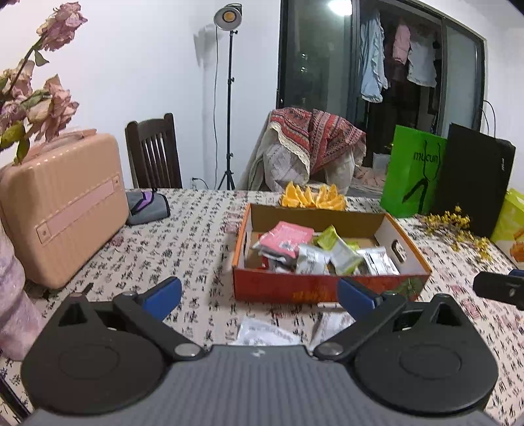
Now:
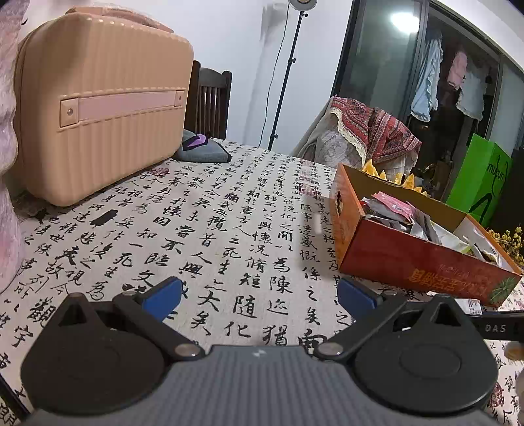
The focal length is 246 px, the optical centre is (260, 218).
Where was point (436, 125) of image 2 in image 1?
[394, 100]
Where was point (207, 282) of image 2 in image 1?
hidden
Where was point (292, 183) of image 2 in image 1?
[219, 223]
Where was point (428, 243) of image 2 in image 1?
[292, 275]
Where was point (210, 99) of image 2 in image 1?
[156, 145]
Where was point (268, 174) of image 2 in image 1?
[200, 220]
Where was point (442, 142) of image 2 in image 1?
[402, 116]
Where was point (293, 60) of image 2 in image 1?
[232, 79]
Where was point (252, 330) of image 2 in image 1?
hidden
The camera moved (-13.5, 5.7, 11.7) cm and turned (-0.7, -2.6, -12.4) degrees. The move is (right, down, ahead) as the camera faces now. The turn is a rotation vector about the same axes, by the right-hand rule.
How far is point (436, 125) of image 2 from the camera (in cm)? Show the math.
Match in image 1: (394, 100)
Lens distortion: too large to triangulate
Depth by eye: about 251.3 cm
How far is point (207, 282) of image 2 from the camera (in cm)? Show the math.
Match in image 1: hidden, so can't triangulate
Depth by eye: about 20.8 cm
